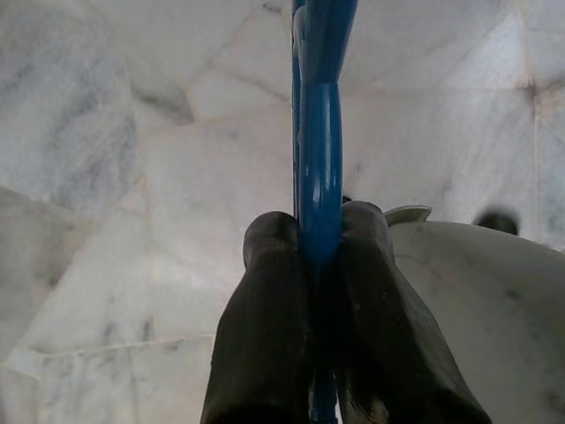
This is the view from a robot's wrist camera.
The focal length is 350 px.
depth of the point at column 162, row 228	25 in
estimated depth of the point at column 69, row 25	24 in
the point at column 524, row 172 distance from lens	24 in
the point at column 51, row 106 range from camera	25 in
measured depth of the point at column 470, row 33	23 in
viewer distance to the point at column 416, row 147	24 in
